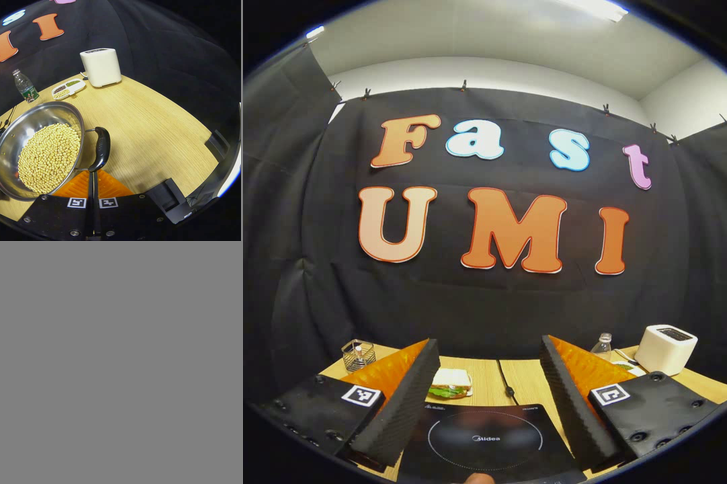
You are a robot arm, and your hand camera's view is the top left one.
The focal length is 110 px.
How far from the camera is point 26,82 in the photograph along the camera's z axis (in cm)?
23.9

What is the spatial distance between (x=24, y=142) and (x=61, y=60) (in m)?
0.597

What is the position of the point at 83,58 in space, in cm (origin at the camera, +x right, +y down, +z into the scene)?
(-11.0, -24.6, 29.6)

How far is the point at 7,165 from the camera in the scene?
0.415 feet

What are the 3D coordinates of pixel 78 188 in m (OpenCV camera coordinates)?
(-0.036, 0.076, 0.079)

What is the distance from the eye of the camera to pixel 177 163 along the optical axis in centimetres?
16.3

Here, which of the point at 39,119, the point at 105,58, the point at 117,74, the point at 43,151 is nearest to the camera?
the point at 43,151

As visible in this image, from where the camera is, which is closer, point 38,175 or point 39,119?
point 38,175

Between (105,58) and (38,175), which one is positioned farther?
(105,58)

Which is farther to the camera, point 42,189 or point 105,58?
point 105,58

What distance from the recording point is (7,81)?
0.327 meters

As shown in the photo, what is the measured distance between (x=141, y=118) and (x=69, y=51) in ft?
2.113

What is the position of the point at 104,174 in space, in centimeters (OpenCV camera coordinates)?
(-1.6, 7.4, 11.2)

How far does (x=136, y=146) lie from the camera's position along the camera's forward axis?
0.199m

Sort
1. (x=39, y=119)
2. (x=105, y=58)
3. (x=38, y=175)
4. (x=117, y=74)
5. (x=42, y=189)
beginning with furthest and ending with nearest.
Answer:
1. (x=117, y=74)
2. (x=105, y=58)
3. (x=39, y=119)
4. (x=38, y=175)
5. (x=42, y=189)

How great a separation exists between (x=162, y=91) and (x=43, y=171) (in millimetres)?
809

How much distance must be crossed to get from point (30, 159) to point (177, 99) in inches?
33.06

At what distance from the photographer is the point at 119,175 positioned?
15.9cm

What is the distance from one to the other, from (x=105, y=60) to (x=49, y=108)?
0.242 m

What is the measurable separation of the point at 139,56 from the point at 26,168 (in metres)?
0.865

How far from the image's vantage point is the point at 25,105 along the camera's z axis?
39.0 cm

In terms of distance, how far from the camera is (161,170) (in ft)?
0.518

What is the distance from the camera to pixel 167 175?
14.9cm
